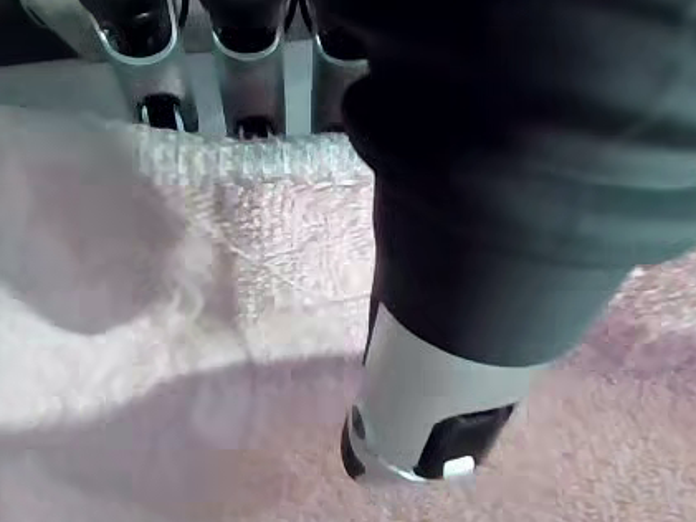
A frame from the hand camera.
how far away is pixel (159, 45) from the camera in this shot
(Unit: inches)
around 4.6 in
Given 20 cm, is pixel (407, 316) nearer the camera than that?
yep
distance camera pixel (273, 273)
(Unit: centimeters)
around 14.0 cm
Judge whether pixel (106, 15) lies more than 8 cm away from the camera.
yep
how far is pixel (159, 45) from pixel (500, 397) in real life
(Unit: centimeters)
around 10.8 cm
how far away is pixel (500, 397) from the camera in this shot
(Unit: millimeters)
around 76 mm
